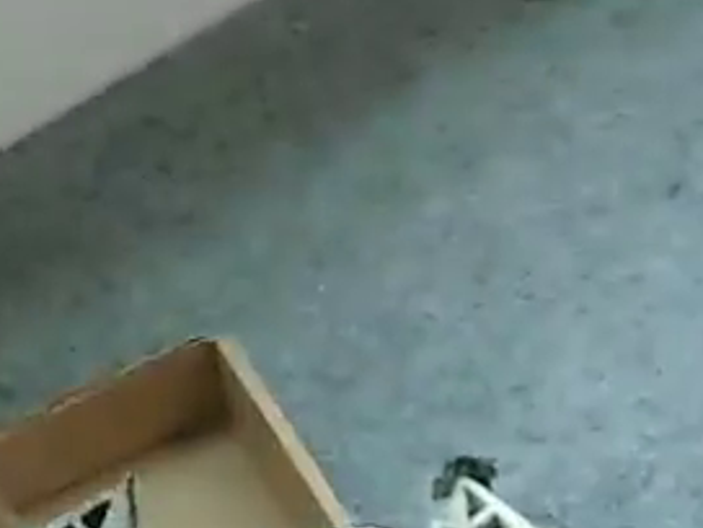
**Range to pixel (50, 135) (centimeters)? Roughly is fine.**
53 cm

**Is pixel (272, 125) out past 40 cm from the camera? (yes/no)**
Yes

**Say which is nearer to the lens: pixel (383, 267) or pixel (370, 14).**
Pixel (383, 267)

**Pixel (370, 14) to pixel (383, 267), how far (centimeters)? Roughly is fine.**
16 cm

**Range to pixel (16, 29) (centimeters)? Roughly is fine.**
50 cm

